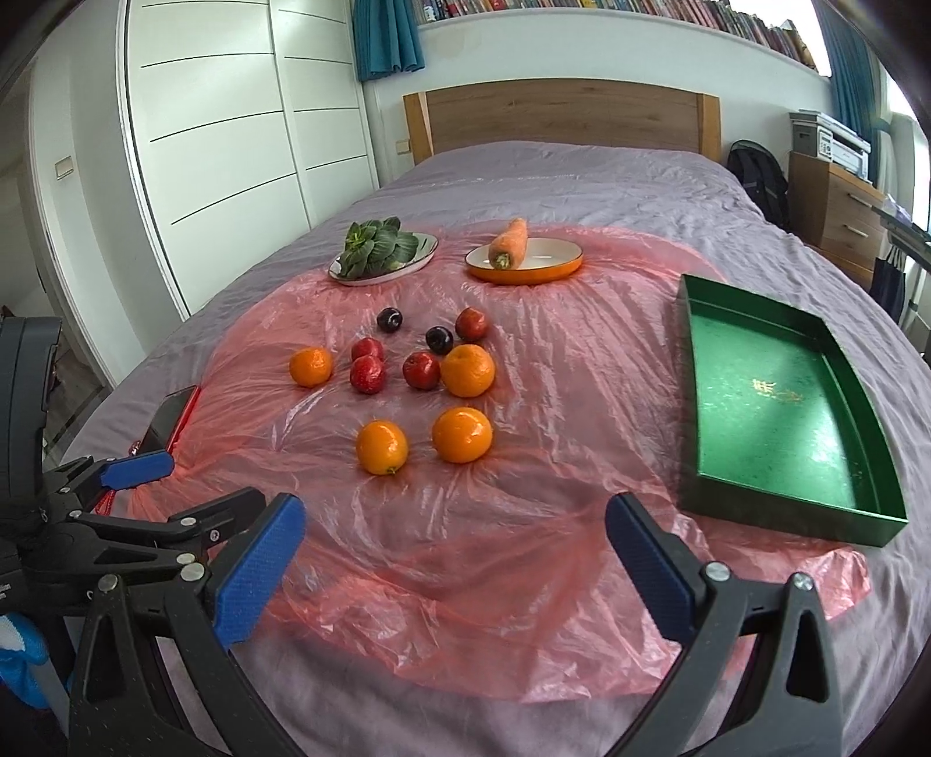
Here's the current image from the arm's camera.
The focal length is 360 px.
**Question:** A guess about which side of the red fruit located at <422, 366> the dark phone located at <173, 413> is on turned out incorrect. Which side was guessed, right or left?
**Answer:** Right

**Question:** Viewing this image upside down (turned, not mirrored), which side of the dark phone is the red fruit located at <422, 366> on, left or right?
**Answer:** Left

